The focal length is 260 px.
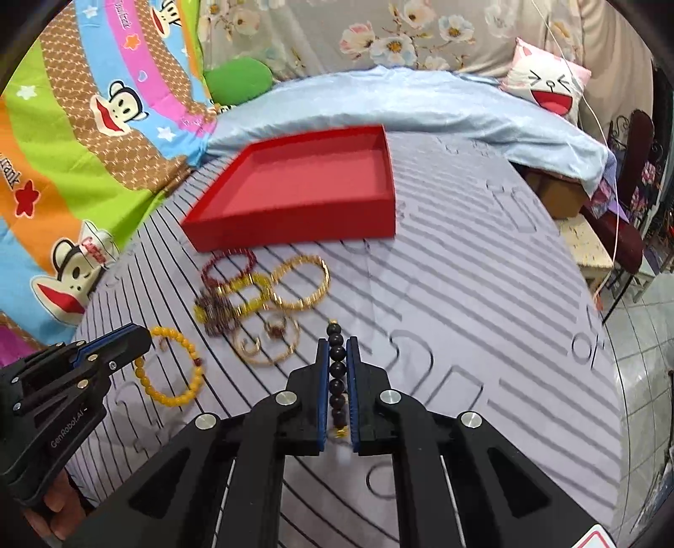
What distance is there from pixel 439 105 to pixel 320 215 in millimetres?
544

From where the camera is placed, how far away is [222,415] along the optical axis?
0.17 m

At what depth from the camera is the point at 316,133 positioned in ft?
1.27

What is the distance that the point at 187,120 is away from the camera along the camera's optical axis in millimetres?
606

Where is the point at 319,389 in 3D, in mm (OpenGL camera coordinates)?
(-6, -36, -83)

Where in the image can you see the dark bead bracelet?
[337,371]

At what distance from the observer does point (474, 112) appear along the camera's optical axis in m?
0.46

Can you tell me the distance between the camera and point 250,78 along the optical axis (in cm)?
90.1

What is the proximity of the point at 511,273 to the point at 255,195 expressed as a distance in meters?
0.35

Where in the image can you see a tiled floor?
[649, 358]

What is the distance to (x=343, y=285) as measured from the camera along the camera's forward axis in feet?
0.76

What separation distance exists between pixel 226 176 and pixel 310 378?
0.36m

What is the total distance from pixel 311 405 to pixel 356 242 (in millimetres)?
203

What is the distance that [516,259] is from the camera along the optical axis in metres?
0.21

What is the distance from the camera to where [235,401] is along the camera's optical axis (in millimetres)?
174

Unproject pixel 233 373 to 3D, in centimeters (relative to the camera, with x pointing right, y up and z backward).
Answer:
(-8.5, -7.3, -19.1)

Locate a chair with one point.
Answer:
(632,177)

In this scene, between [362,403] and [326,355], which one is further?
[326,355]

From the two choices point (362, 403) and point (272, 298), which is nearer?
point (362, 403)

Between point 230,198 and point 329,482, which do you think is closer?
point 329,482
